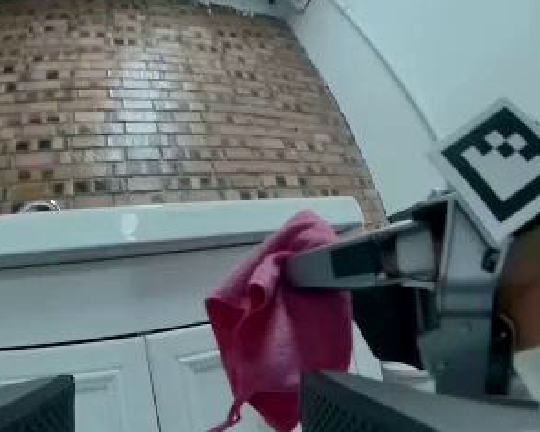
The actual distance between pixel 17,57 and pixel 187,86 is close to 29.9in.
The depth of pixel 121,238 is 10.4in.
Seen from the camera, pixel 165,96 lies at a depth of 40.0in.
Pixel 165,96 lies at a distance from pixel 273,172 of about 21.1in.
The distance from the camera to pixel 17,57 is 29.5in.
